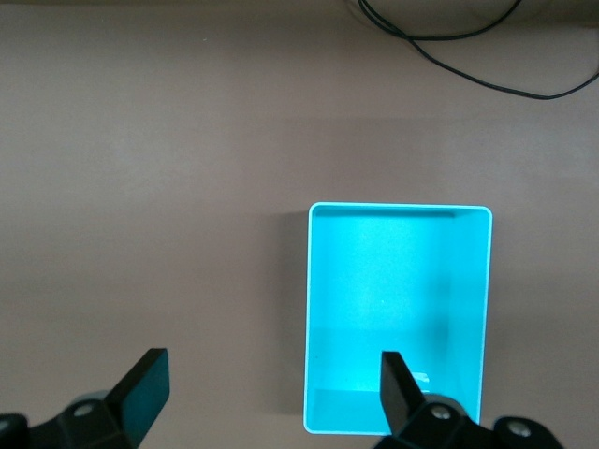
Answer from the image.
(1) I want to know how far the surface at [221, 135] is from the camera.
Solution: 57.6 cm
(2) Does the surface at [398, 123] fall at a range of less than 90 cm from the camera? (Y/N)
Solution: Y
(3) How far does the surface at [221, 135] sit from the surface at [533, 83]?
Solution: 49.5 cm
